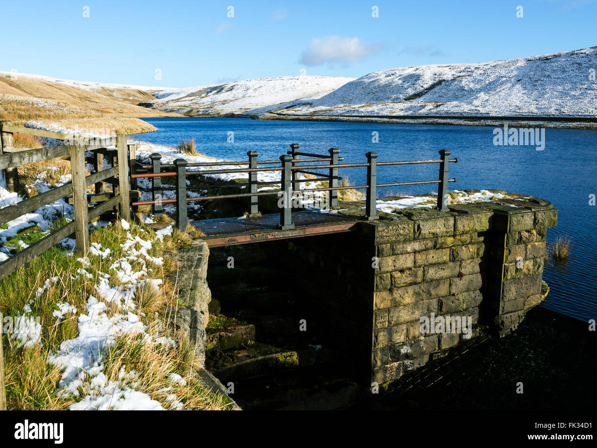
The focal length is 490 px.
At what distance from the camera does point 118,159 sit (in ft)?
22.5

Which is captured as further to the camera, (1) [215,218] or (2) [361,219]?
(1) [215,218]

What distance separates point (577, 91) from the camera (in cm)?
7830

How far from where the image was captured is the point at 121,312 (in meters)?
4.29

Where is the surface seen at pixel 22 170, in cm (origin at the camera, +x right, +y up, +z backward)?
(-579, 112, -1037)

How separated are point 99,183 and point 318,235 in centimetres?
363

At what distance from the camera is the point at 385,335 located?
830 cm

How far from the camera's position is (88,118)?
126 ft

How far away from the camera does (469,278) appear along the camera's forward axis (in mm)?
9157

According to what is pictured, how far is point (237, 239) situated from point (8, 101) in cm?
5018

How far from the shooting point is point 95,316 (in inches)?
160

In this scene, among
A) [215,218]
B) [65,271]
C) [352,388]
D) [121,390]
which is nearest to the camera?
[121,390]

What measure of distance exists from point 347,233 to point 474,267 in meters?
2.63

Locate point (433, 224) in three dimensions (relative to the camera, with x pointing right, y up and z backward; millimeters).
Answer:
(2309, -8, -8375)

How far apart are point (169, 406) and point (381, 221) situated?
5562mm

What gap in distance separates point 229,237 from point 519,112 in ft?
252

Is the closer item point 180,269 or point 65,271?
point 65,271

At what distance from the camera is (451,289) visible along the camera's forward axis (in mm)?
8951

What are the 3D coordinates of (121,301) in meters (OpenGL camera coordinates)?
(-1.60, -0.70, -4.45)

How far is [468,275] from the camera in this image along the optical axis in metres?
9.13

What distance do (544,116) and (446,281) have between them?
234ft

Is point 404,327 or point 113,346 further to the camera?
point 404,327

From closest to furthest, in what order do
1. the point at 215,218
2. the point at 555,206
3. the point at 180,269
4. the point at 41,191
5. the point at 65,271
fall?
the point at 65,271
the point at 180,269
the point at 41,191
the point at 215,218
the point at 555,206
